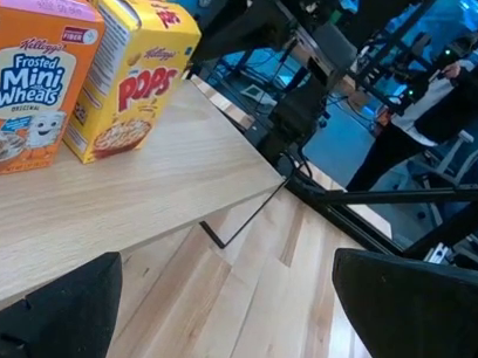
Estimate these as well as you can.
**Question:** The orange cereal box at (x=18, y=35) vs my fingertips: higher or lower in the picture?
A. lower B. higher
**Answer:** B.

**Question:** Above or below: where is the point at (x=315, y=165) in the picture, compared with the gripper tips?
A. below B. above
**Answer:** B.

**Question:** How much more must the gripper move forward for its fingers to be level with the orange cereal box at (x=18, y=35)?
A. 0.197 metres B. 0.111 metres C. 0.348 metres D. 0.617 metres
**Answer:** B.

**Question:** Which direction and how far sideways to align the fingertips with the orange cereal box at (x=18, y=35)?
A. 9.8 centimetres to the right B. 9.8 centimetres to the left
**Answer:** B.

